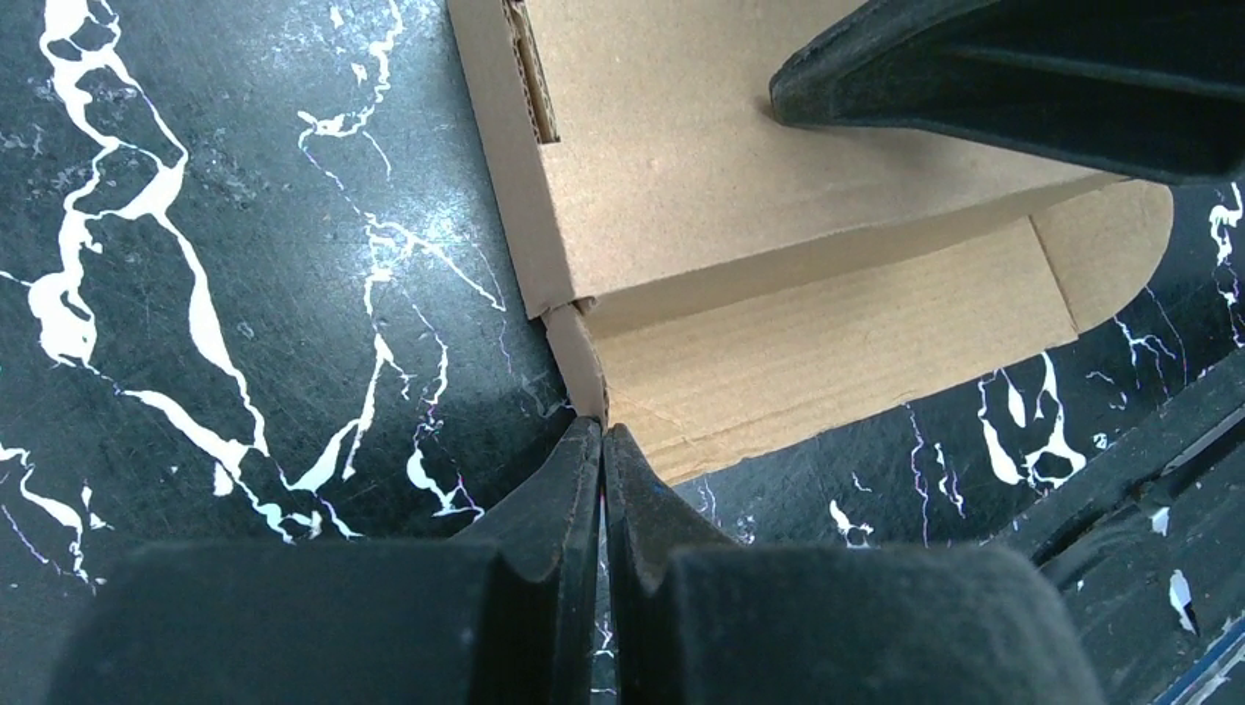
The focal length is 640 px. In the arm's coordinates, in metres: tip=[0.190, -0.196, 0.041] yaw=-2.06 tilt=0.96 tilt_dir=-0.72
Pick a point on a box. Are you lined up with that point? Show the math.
Box: at (715, 278)
Where the gripper would land if lowered vertically: (572, 426)
Offset right in the image: about 0.023 m
Offset up in the image: about 0.035 m
Image right, in the arm's axes = (cos(yaw), sin(yaw)) = (cos(-2.06), sin(-2.06)) = (-0.470, -0.883)
Image up, in the arm's axes = (-sin(yaw), cos(yaw)) = (0.883, -0.470)
Move = offset right * image right + offset up * image up = 0.023 * (-0.470, -0.883) + 0.035 * (0.883, -0.470) = (0.020, -0.037) m
New position = tip + move = (0.190, -0.196) + (0.020, -0.037) = (0.210, -0.233) m
Distance to move = sqrt(0.020^2 + (-0.037)^2) = 0.042 m
Lined up (within 0.02 m)? 0.042 >= 0.02, so no
